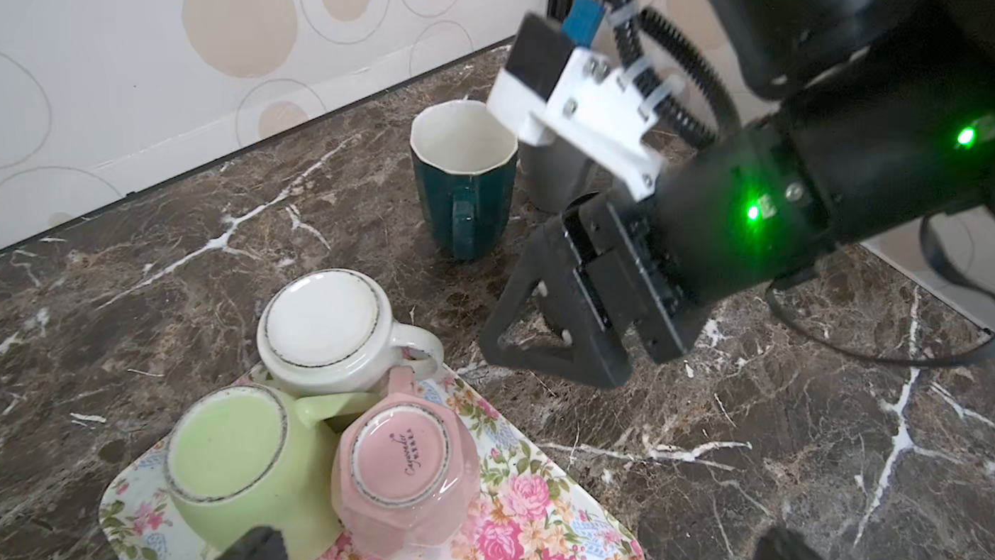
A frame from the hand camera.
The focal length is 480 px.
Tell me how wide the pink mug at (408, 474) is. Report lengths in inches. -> 2.9
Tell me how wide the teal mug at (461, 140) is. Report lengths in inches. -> 3.0
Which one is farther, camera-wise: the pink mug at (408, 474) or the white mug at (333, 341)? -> white mug
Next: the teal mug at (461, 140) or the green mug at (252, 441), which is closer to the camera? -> green mug
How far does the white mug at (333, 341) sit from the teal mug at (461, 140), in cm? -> 17.6
